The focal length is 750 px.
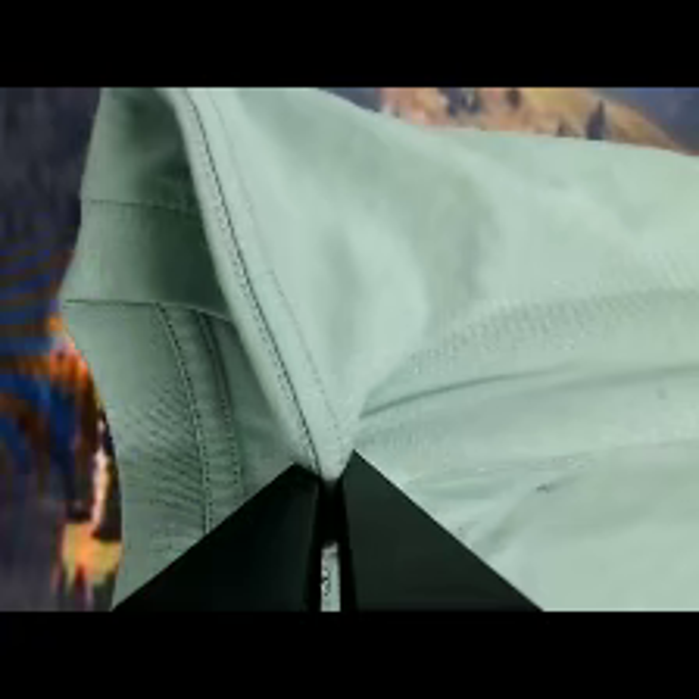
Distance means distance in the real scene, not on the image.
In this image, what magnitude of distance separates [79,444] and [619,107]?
17.9cm

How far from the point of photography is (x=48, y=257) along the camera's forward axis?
18.6 cm

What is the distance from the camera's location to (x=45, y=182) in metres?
0.184

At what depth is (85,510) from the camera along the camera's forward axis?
0.198 metres

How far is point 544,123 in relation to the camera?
0.698ft

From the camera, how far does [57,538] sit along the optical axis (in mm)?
197

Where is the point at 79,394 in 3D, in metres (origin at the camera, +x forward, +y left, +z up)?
(0.193, 0.063, -0.009)

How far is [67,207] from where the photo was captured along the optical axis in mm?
186

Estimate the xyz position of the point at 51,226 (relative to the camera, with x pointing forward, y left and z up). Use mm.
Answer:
(185, 68, 34)

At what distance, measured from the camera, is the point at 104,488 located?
0.198 m

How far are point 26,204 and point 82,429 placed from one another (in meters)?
0.058

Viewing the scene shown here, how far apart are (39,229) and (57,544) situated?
82 mm

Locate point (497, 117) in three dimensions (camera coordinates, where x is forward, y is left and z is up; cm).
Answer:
(20.9, -4.8, 6.8)

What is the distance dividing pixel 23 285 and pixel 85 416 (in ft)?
0.120

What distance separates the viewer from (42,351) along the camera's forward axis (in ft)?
0.621

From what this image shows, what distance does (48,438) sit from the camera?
19.3 centimetres
